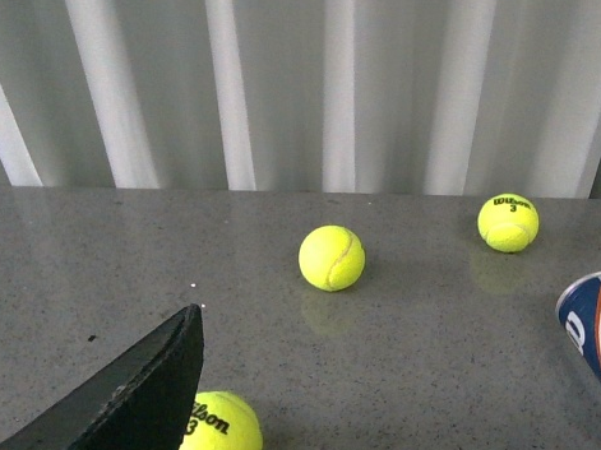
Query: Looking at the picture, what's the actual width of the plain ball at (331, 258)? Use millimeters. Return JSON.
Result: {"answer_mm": 66}
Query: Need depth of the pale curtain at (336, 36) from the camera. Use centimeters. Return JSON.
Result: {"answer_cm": 60.5}
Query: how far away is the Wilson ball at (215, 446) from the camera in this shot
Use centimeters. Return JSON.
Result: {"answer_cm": 30.9}
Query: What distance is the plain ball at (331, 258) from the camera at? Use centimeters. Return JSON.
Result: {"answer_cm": 49.6}
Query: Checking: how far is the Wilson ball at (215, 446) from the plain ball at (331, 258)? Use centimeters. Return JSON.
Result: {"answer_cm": 22.2}
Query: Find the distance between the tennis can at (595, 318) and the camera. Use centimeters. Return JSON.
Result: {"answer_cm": 38.2}
